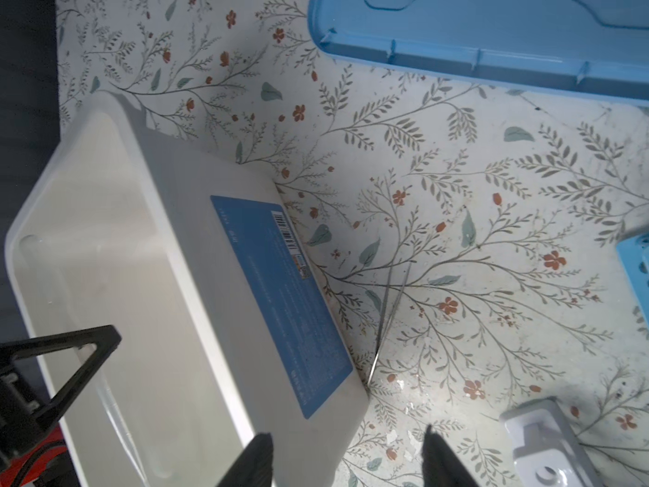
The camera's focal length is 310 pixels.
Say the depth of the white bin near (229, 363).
Maybe 7.2 inches.
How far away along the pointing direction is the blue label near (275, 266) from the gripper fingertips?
Roughly 7.5 inches.
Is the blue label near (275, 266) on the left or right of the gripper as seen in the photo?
The answer is left.
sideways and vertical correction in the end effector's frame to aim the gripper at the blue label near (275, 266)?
You'd move 2.4 inches left and 1.3 inches down.
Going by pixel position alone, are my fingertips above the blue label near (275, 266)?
No.
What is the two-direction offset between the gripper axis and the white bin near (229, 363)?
The gripper should go 2.7 inches left and 1.6 inches down.
